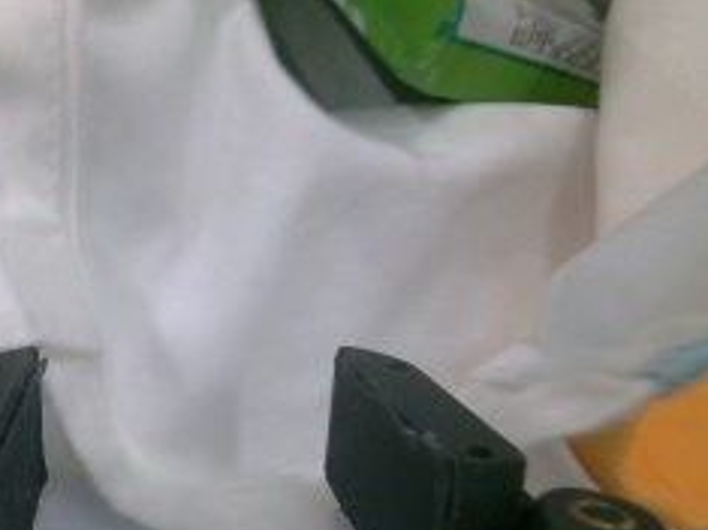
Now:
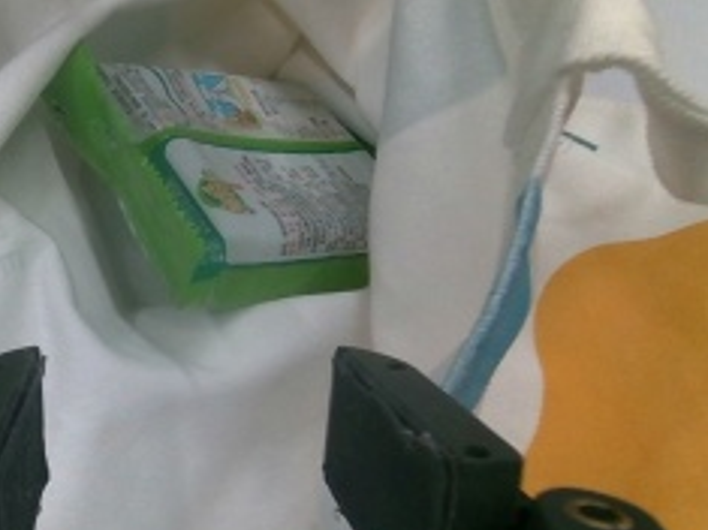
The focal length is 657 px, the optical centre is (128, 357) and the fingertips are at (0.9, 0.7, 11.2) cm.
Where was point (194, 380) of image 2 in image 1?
[409, 163]
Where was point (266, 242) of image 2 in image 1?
[500, 20]
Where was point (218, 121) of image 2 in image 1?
out of view
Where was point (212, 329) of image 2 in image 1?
[417, 122]
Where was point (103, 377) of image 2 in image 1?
[313, 137]
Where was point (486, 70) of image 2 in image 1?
out of view
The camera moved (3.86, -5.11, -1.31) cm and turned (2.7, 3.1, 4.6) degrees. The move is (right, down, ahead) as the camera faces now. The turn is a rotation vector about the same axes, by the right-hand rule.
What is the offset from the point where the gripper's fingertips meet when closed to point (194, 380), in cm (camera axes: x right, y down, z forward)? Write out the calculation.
In image 1: (409, 163)
Lens distortion: small
Without the rotation = (409, 163) rotated by (-2.7, -3.1, -4.6) degrees = (350, 180)
Disparity in y = 180 - 380 = -200 px
Pixels from centre = 180 - 357 = -177 px
Depth = (focal length * move down - pixels from centre * move ahead) / disparity = (657 * (-5.11) - (-177) * (-1.31)) / (-200) = (-3357.27 - 231.87) / (-200) = -3589.14 / (-200) = 17.9 cm
Right of the camera = (x - centre x) * depth / focal length = (194 - 128) * 17.9 / 657 = 1.8 cm
Down from the camera = (y - centre y) * depth / focal length = (380 - 357) * 17.9 / 657 = 0.6 cm
Offset = (right, down, depth) - fingertips = (1.8, 0.6, 17.9) - (0.9, 0.7, 11.2) = (0.9, -0.1, 6.7) cm
Between the fingers? no
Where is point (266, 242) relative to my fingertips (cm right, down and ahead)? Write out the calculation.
In image 1: (500, 20)
Lens distortion: small
Without the rotation = (500, 20) rotated by (-2.7, -3.1, -4.6) degrees = (421, 41)
Disparity in y = 41 - 242 = -201 px
Pixels from centre = 41 - 357 = -316 px
Depth = (focal length * move down - pixels from centre * move ahead) / disparity = (657 * (-5.11) - (-316) * (-1.31)) / (-201) = (-3357.27 - 413.96) / (-201) = -3771.23 / (-201) = 18.8 cm
Right of the camera = (x - centre x) * depth / focal length = (266 - 128) * 18.8 / 657 = 3.9 cm
Down from the camera = (y - centre y) * depth / focal length = (242 - 357) * 18.8 / 657 = -3.3 cm
Offset = (right, down, depth) - fingertips = (3.9, -3.3, 18.8) - (0.9, 0.7, 11.2) = (3.0, -4.0, 7.6) cm
Between the fingers? no
